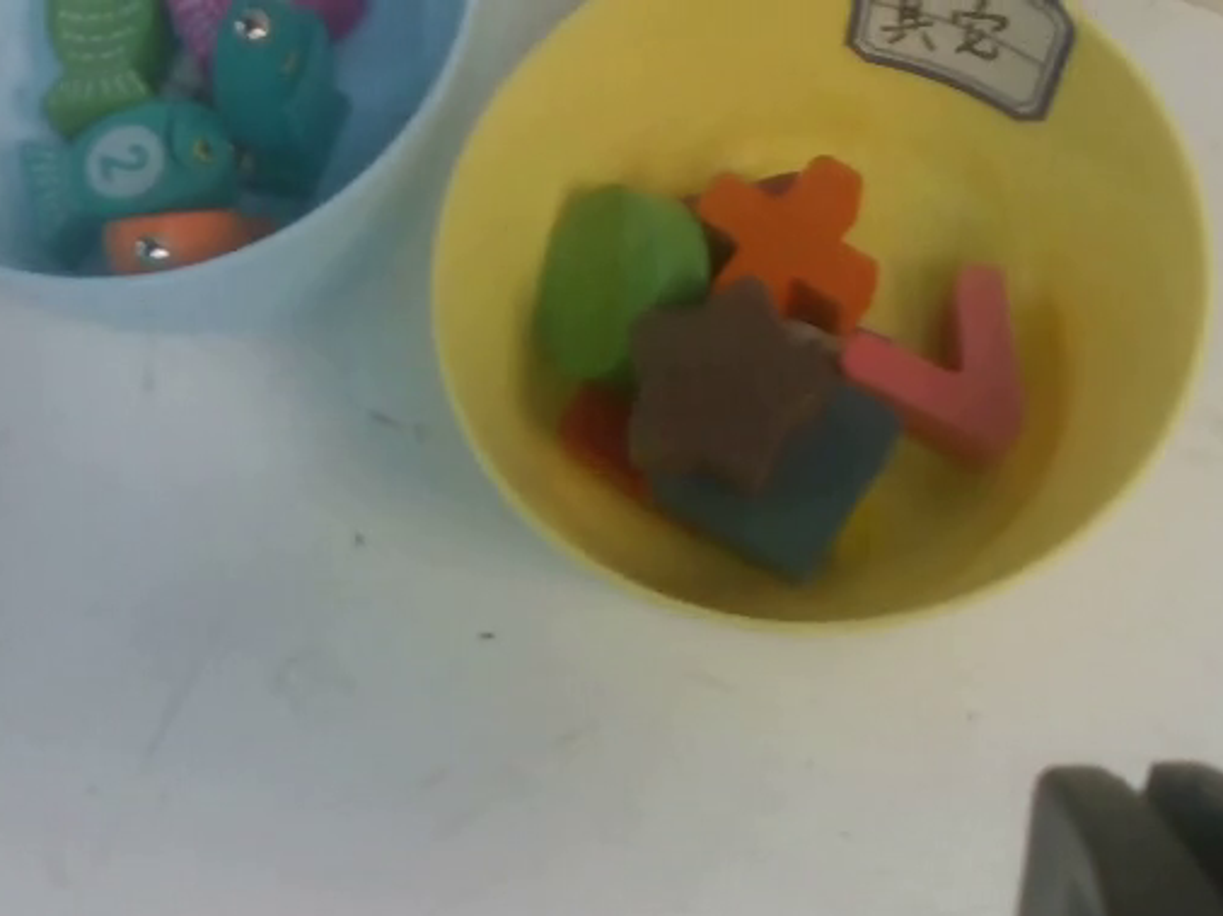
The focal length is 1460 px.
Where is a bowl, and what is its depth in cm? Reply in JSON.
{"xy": [658, 100], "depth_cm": 26.7}
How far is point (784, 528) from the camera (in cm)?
23.6
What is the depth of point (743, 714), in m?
0.258
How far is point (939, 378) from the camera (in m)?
0.255
